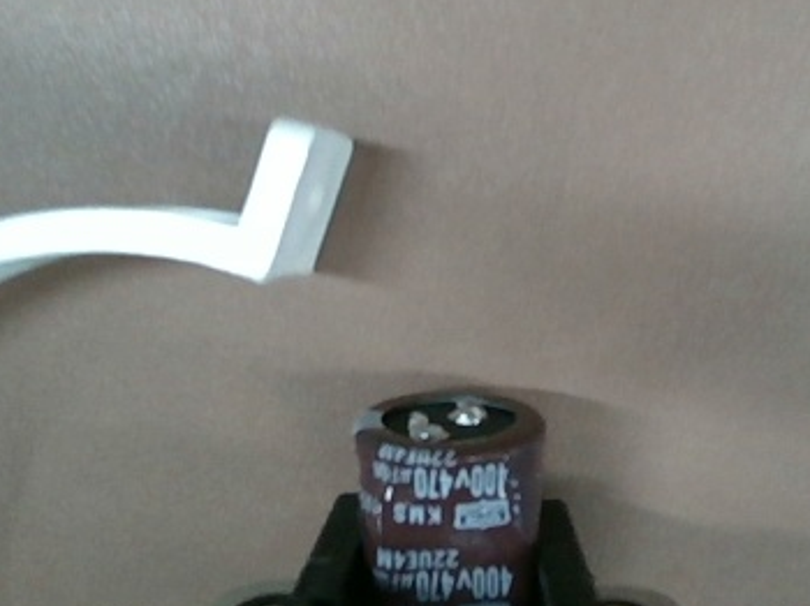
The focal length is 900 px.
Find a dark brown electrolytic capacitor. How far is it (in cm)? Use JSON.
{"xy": [452, 498], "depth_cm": 12.7}
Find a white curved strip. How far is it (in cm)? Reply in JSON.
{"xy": [40, 241], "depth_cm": 13.9}
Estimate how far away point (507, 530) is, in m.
0.13
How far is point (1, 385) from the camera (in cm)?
16.8
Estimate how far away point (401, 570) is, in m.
0.13
